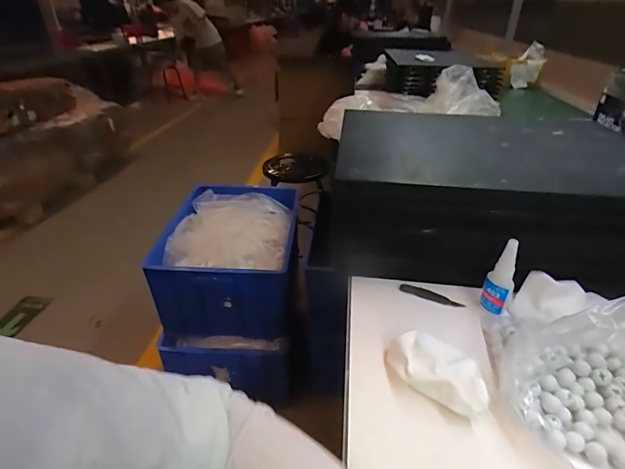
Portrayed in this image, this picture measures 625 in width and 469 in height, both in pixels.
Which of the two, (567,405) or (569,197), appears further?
(569,197)

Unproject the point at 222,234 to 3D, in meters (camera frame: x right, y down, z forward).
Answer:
(-0.284, 0.001, 1.171)

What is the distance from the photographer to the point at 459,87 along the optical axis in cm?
113.9

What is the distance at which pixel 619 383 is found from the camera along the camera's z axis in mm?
390

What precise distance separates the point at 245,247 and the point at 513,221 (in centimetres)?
82.7

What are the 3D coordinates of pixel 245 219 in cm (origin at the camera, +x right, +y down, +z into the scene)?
(-23.1, -5.0, 128.3)

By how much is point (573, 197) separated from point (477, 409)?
0.285m

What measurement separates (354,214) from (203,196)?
0.970m

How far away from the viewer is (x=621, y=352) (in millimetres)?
423

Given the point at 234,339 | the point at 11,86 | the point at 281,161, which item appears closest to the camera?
the point at 234,339

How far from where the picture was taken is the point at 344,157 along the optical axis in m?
0.522

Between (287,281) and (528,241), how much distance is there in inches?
27.00

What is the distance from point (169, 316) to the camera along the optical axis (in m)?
1.117

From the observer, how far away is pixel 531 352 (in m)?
0.370

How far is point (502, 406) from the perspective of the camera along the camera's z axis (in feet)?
1.172

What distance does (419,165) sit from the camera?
50.5cm

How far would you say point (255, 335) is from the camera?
119.4cm

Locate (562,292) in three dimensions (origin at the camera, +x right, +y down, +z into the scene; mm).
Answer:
(327, 76, 487)

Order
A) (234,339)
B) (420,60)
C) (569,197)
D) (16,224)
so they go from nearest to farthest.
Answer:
(569,197)
(234,339)
(420,60)
(16,224)

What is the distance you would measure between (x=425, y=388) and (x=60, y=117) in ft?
7.925

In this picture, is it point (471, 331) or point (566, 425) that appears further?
point (471, 331)

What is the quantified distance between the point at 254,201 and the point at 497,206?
1033 millimetres

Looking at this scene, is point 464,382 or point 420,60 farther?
point 420,60
